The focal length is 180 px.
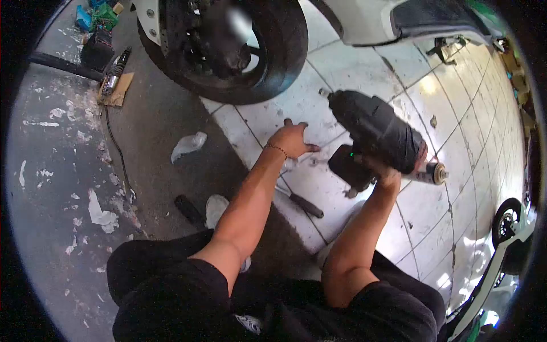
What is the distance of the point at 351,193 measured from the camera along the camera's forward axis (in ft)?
1.747

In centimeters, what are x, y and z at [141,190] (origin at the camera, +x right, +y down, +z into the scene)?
(-56.6, 9.3, 58.9)

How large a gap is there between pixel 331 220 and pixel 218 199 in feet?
1.223

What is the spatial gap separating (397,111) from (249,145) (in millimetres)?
561

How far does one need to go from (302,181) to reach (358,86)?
1.280ft

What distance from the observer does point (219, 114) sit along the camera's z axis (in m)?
0.548

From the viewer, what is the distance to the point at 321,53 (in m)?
0.519

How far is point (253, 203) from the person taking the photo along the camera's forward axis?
322 mm

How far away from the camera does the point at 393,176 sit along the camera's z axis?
0.249 meters

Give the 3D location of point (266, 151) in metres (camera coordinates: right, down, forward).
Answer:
(-0.016, -0.038, 0.372)

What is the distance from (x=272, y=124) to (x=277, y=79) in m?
0.211

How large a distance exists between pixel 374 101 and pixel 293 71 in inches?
7.32

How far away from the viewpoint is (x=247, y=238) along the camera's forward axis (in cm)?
30.8

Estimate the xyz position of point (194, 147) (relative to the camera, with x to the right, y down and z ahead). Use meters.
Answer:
(-0.256, -0.070, 0.522)

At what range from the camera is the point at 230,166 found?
0.547 m

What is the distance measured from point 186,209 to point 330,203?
493mm

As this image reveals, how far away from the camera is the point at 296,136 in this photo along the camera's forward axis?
39.0cm

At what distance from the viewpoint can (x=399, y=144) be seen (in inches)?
7.04
